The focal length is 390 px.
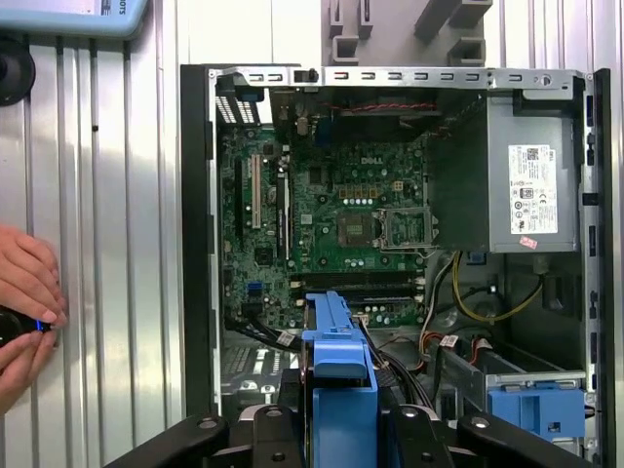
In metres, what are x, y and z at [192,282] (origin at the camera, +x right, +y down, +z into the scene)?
(-0.093, 0.034, 0.306)

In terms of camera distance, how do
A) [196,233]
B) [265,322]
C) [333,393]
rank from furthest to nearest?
1. [265,322]
2. [196,233]
3. [333,393]

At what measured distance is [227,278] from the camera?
45.6 cm

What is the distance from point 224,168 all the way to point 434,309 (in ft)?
1.004

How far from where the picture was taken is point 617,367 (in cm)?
32.5

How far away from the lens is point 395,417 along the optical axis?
0.114 m

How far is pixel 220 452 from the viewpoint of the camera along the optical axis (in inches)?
4.08

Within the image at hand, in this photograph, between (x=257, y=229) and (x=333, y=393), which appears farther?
(x=257, y=229)

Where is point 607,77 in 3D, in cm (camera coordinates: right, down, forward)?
(25.2, -13.7, 32.3)

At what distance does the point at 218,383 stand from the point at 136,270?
0.756ft

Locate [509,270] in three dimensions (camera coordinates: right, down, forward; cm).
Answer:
(25.1, 3.9, 48.5)

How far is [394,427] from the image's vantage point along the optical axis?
110 millimetres

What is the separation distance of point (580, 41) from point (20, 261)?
745mm

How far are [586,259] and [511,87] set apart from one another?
16.1 cm

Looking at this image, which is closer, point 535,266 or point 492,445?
point 492,445

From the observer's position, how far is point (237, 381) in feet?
1.123

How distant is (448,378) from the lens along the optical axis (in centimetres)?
40.5

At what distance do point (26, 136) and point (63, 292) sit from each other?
198 mm

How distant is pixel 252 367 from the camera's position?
38.3 cm

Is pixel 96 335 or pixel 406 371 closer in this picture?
pixel 406 371

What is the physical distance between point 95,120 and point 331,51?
0.302 m

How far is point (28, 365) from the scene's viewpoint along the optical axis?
42.4cm

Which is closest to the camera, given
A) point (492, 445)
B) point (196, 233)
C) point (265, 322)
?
point (492, 445)
